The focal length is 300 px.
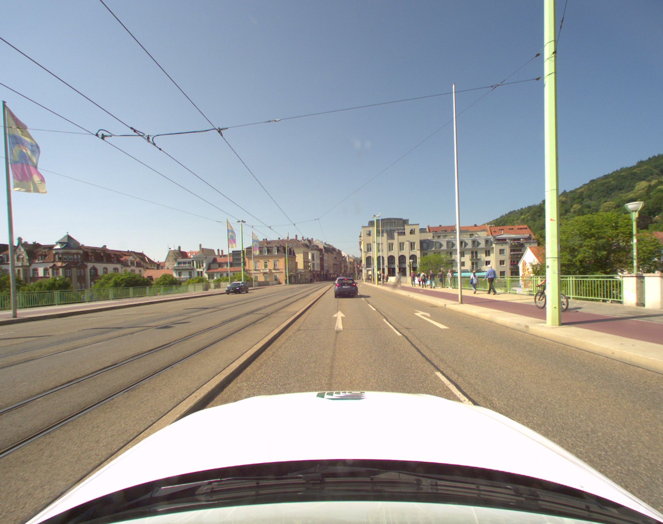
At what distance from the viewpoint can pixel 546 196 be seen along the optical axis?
25.0 ft

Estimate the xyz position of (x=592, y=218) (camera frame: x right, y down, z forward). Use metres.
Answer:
(33.75, -5.53, 38.16)

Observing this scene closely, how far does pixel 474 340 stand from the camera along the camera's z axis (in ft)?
21.8

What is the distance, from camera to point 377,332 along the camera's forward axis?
315 inches

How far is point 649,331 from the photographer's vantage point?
6071mm

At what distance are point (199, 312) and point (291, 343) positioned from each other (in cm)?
850

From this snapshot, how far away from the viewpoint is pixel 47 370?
4.96 metres

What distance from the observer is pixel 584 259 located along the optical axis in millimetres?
37126

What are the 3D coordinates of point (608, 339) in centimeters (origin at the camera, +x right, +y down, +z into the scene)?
(544, 150, 565)

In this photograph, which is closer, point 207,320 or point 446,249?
point 207,320

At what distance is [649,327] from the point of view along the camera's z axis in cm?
643

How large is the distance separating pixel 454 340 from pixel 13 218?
64.9 feet

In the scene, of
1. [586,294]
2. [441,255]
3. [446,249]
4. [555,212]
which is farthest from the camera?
[446,249]

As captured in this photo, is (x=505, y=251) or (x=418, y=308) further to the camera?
(x=505, y=251)

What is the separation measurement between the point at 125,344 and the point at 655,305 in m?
15.1

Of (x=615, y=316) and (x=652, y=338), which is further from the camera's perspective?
(x=615, y=316)

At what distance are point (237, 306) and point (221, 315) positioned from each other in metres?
4.31

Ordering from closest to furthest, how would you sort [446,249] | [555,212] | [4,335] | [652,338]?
1. [652,338]
2. [555,212]
3. [4,335]
4. [446,249]

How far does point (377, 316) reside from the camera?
11.4 metres

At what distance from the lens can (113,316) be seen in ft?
49.0

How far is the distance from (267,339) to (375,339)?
8.50 feet

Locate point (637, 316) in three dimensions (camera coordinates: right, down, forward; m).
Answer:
(8.31, 1.46, 7.87)

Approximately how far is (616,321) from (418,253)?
237ft
